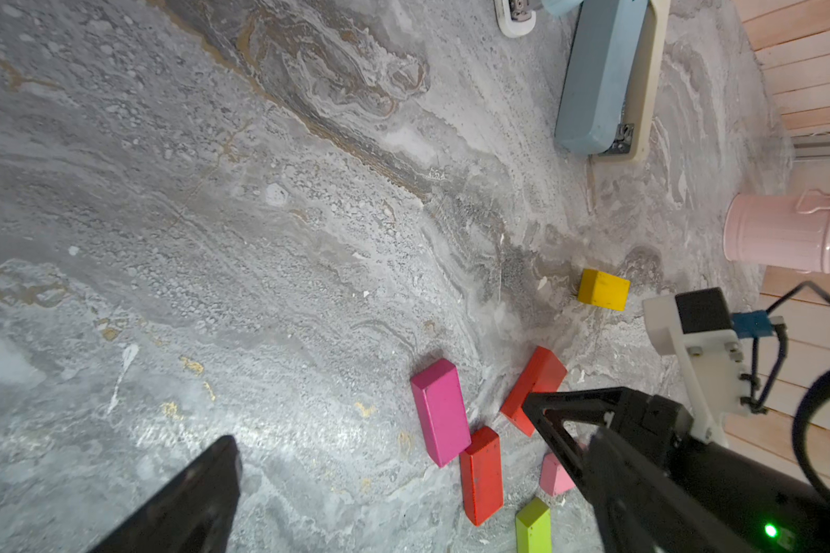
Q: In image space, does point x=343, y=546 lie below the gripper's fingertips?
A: Yes
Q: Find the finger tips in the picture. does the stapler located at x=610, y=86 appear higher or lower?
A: Higher
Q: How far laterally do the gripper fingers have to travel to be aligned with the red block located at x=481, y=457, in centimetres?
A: Right 4.7 centimetres
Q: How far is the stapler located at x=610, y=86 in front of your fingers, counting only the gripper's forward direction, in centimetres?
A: 20.0 centimetres
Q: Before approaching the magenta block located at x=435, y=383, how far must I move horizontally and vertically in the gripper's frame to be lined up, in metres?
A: Right 0.013 metres, down 0.082 metres
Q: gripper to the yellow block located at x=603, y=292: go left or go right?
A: Right
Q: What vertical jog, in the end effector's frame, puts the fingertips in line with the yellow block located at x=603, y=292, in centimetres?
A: Down 8.3 centimetres
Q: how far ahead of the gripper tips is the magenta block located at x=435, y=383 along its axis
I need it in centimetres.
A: 9.7 centimetres
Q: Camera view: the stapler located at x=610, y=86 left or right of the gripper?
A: Right
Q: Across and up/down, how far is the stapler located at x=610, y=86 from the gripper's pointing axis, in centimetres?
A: Right 13.4 centimetres, up 7.0 centimetres
